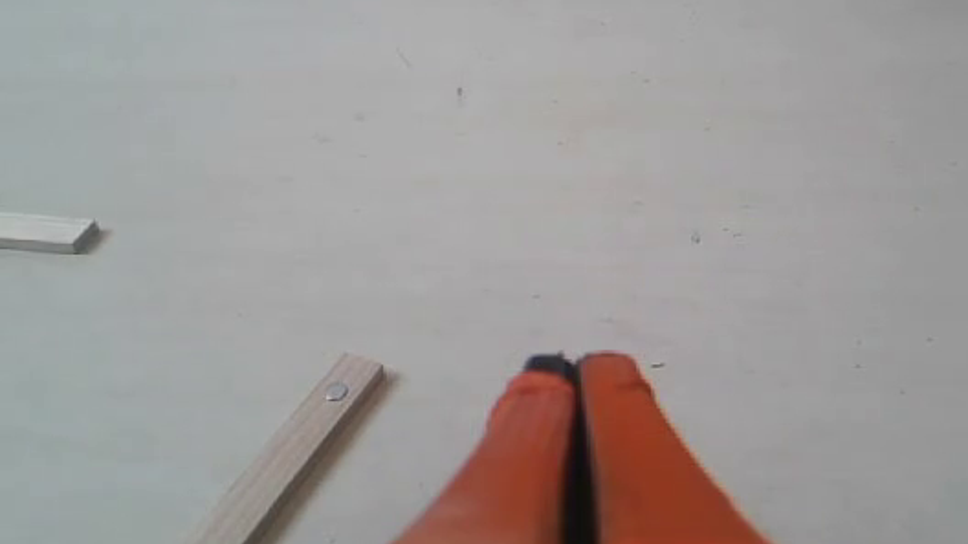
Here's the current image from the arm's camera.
Should the hand be moved left or right to match up with the two-holed stick?
Answer:
left
What's the forward offset of the two-holed stick from the fingertips along the tool axis (inches)?
Answer:
approx. 5.9 inches
